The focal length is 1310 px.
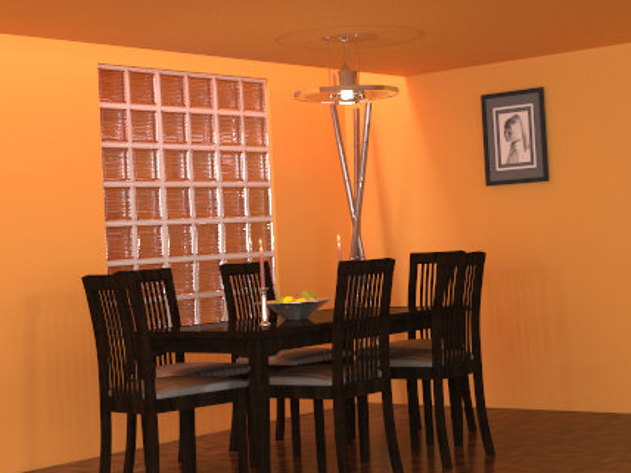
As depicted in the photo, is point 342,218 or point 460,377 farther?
point 342,218

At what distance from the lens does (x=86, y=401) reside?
5.73 metres

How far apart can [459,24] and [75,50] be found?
1708mm

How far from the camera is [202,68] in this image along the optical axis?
6.32 metres

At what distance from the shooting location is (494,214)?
6465mm

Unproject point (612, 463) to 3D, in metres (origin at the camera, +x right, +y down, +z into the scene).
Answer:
(1.09, 0.83, 4.76)

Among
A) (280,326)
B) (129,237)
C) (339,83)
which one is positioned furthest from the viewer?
(129,237)

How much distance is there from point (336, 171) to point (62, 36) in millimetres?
2258

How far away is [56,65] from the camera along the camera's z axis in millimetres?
5680

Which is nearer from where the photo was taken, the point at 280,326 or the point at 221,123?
the point at 280,326

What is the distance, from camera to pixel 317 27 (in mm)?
5129

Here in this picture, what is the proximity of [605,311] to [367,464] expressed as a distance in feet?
5.27

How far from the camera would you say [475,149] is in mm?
6530

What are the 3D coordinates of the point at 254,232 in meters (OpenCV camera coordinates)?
(-0.30, -0.02, 6.56)

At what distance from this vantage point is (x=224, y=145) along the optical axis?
642cm

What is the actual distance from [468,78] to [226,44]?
5.12ft

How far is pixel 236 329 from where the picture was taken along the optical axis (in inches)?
185

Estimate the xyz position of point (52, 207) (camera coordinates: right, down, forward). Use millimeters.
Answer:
(-1108, -127, 5633)

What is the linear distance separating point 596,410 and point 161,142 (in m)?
2.40

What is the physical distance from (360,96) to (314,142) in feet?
4.84

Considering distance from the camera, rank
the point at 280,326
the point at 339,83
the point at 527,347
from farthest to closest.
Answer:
1. the point at 527,347
2. the point at 339,83
3. the point at 280,326

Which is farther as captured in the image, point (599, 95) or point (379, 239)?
point (379, 239)

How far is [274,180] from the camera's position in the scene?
6659 mm
